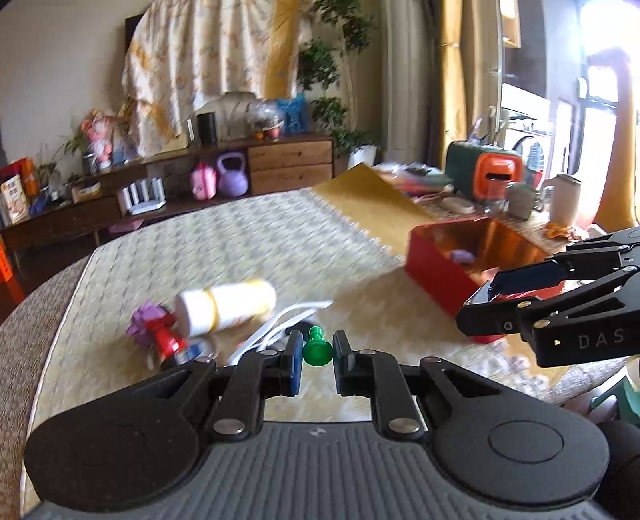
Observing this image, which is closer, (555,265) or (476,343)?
(555,265)

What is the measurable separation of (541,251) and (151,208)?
1.89 meters

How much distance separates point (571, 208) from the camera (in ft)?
1.68

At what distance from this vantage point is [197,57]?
1357 millimetres

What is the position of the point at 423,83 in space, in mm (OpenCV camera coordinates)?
(656, -1119, 1507)

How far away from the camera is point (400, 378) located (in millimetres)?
81

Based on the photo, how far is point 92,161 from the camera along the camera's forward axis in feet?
4.61

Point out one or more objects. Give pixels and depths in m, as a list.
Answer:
- white jug [564, 199]: 0.518 m
- mug [520, 199]: 0.581 m

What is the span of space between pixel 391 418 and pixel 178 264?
45.9 centimetres

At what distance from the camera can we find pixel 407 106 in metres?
1.59

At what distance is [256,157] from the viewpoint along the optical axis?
63.41 inches

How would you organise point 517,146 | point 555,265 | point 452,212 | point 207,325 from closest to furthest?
point 555,265 < point 207,325 < point 452,212 < point 517,146

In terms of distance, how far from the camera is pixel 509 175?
2.075 ft

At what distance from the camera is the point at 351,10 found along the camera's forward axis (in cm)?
132.0

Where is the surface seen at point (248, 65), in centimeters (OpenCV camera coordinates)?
(-40.4, -118.6, 145.4)

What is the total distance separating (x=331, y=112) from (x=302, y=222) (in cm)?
145.2

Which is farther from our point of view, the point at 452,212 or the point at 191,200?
the point at 191,200

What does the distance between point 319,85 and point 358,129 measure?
38.9 centimetres
